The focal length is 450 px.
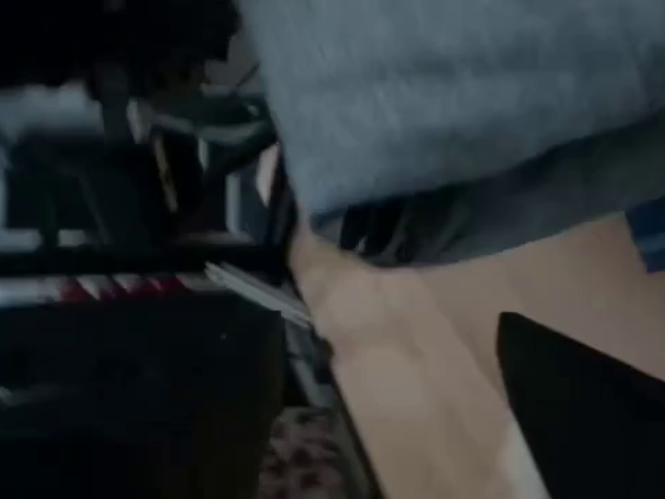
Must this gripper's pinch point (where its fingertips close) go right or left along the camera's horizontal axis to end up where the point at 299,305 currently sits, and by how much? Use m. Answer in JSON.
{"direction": "left", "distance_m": 0.056}

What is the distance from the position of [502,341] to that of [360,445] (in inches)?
15.46

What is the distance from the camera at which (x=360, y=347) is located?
44.6 centimetres

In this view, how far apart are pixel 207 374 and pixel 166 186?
5.94 inches

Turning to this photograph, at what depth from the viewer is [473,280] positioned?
0.991ft

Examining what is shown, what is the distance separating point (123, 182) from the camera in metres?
0.18

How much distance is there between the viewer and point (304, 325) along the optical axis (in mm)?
571

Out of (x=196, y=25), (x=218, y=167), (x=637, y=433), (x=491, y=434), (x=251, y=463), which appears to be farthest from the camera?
(x=218, y=167)

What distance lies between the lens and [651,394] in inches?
2.52

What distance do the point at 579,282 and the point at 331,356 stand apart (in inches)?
12.72

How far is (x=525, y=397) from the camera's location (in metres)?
0.09

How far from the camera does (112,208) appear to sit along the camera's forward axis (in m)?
0.18

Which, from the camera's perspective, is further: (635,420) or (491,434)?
(491,434)

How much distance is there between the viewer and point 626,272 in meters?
0.21

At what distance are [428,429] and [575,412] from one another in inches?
11.85

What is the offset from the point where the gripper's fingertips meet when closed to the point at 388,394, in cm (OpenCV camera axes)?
(3.5, 11.0, 29.4)

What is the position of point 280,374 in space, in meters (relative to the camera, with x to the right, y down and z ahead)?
(-0.011, 0.028, 0.102)

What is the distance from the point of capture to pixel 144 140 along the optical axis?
191mm

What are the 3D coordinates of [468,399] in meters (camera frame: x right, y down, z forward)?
(0.094, 0.104, 0.308)

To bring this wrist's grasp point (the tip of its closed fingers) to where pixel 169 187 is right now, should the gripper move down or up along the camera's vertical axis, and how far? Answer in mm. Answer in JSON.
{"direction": "up", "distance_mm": 47}

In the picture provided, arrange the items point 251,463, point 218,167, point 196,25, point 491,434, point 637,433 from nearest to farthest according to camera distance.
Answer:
point 637,433 → point 251,463 → point 196,25 → point 491,434 → point 218,167

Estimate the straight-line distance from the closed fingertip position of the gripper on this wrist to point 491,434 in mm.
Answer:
225

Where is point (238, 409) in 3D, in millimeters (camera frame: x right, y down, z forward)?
(-15, 26, 75)

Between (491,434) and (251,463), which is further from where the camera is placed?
(491,434)

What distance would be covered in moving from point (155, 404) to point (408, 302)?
32.1cm

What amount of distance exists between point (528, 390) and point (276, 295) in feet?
1.65

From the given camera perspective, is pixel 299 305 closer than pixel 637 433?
No
